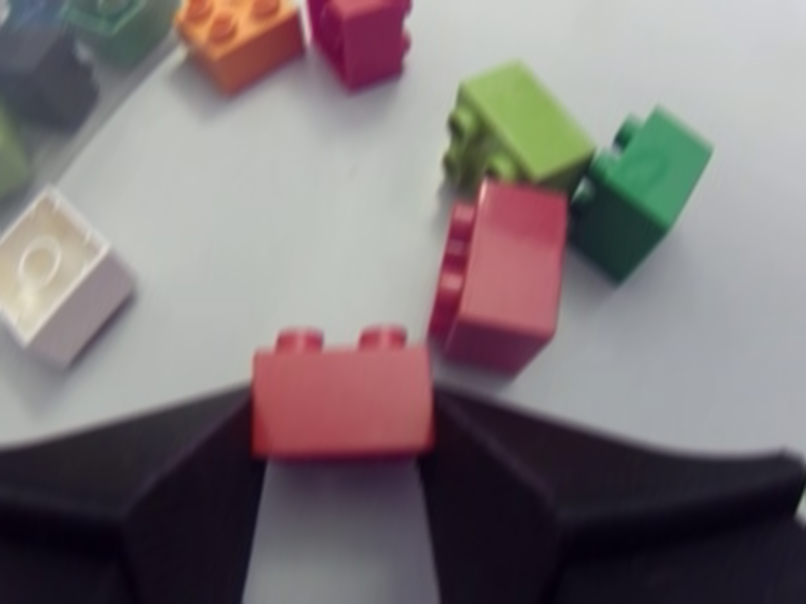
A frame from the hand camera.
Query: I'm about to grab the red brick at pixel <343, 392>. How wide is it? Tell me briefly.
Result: 1.9 centimeters wide.
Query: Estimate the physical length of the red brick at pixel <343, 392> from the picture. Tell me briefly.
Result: Roughly 3.2 centimeters.
